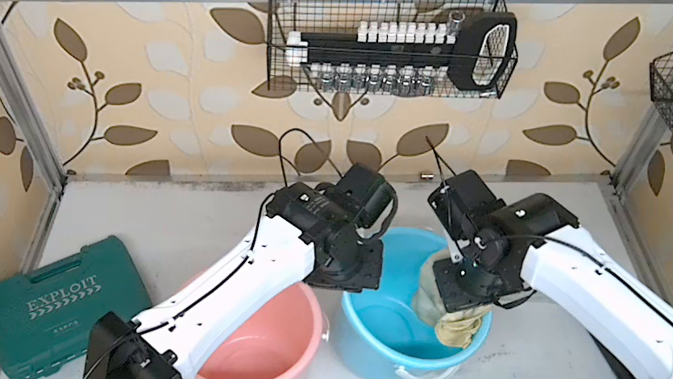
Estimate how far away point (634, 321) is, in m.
0.502
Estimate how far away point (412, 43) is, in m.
0.844
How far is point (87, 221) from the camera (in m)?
1.208
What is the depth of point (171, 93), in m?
1.102
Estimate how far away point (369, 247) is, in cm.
76.1
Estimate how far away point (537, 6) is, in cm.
97.5
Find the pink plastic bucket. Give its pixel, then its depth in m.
(259, 377), 0.762 m
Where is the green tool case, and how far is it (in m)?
(40, 320), 0.961 m
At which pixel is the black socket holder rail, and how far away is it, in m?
(479, 47), 0.850 m
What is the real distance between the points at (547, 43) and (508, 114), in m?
0.153
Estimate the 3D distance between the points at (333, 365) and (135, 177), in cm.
59.5
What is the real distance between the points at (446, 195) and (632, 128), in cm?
70.3
